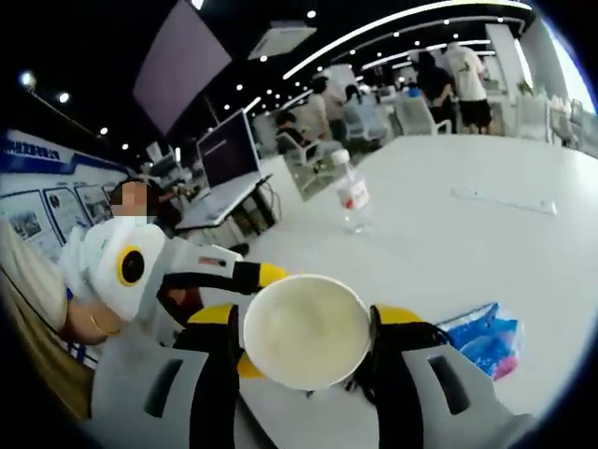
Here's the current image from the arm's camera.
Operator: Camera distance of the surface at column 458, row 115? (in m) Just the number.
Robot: 1.56
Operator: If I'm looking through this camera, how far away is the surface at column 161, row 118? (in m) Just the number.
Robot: 0.61
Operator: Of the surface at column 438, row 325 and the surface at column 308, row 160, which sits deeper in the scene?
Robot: surface at column 308, row 160
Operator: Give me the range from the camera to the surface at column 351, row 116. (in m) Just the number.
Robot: 2.49
